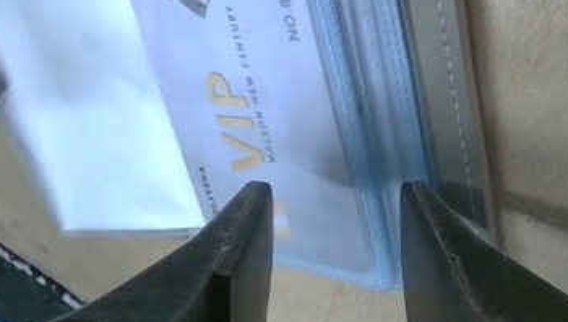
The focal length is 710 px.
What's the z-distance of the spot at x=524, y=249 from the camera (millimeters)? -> About 151 mm.
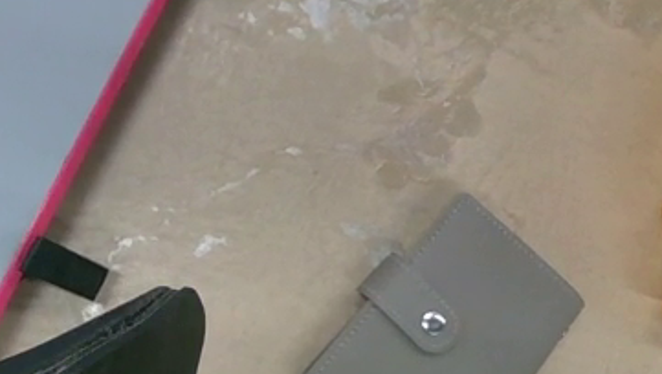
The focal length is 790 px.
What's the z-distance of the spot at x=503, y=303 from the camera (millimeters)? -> About 324 mm.
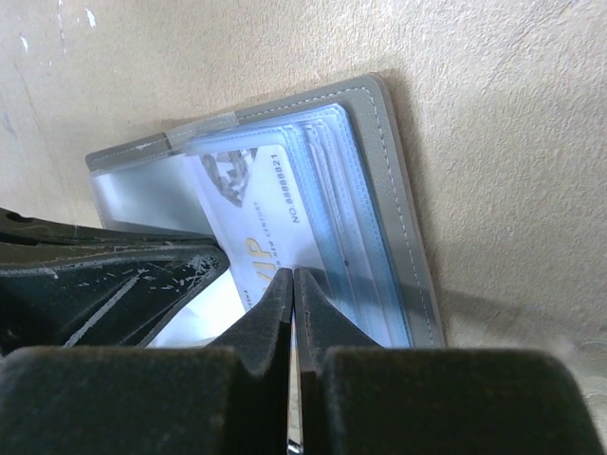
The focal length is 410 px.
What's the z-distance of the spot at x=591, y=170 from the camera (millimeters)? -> About 96 mm.
